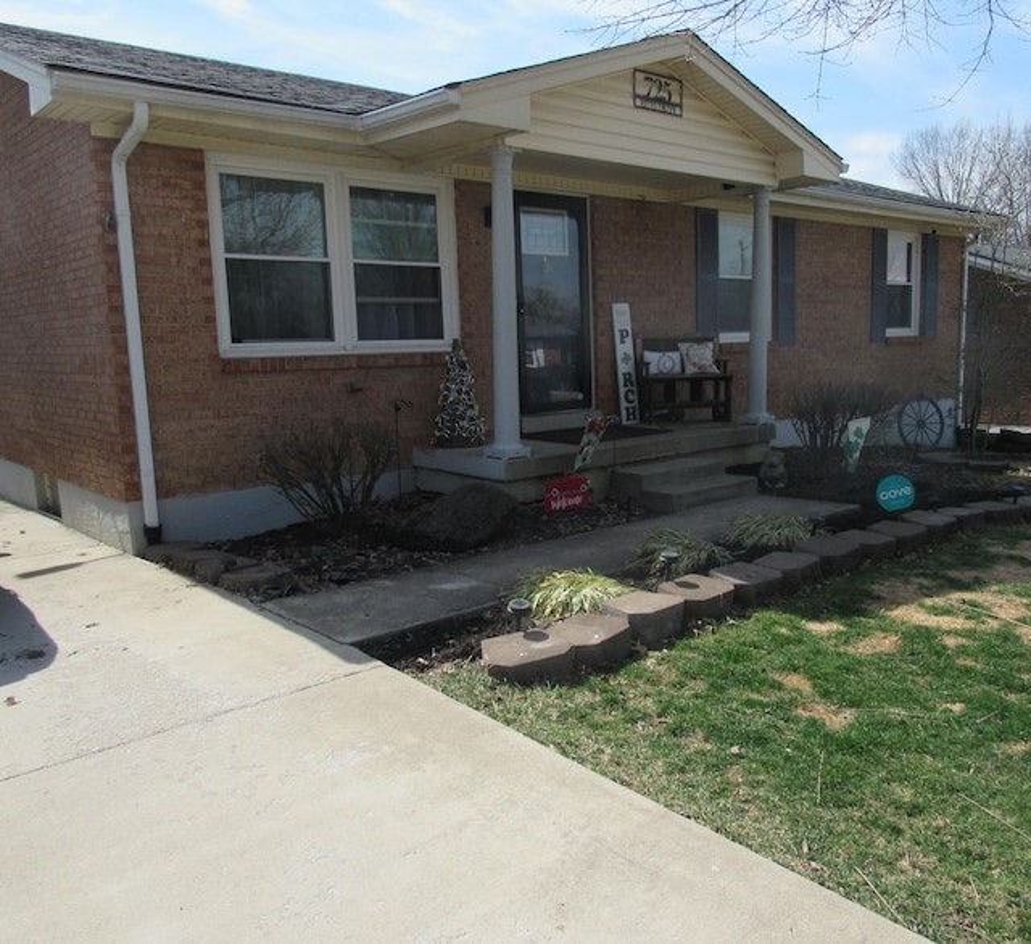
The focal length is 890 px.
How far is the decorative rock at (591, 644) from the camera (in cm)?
416.8
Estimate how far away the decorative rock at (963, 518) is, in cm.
687.9
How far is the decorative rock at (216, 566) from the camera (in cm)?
571.5
